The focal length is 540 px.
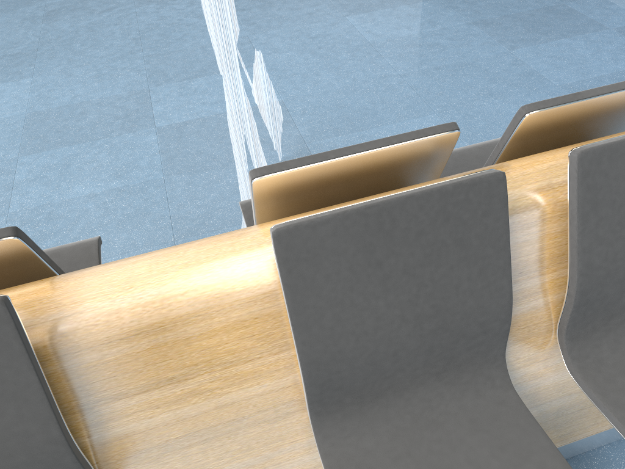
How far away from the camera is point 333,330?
3.63 feet

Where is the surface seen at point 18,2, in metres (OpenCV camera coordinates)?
(-2.58, -2.04, 4.75)

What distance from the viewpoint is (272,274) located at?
44.0 inches

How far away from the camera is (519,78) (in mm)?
3138

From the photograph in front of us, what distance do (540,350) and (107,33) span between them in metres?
3.88

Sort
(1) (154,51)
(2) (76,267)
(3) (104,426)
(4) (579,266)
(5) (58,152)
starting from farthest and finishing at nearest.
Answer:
1. (1) (154,51)
2. (5) (58,152)
3. (2) (76,267)
4. (4) (579,266)
5. (3) (104,426)

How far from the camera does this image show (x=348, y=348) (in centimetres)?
113

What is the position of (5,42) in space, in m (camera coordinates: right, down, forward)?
(-2.32, -1.45, 4.10)

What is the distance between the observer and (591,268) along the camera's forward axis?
4.00 feet

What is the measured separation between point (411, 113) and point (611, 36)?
157 cm

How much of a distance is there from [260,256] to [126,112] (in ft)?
7.89

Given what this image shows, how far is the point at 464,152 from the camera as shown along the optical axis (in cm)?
196

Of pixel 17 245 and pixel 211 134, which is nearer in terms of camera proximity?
pixel 17 245

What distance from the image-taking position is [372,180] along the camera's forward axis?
1.31 metres

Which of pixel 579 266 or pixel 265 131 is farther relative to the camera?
pixel 265 131

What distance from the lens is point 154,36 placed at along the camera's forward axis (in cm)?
398

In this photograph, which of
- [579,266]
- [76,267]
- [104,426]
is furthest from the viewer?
[76,267]

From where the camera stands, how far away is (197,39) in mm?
3877

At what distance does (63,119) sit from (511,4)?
316 centimetres

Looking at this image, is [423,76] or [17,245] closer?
[17,245]

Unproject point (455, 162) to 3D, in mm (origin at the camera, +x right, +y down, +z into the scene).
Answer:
(508, -255, 1922)

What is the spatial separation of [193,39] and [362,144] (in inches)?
122

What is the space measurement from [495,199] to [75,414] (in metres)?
0.97
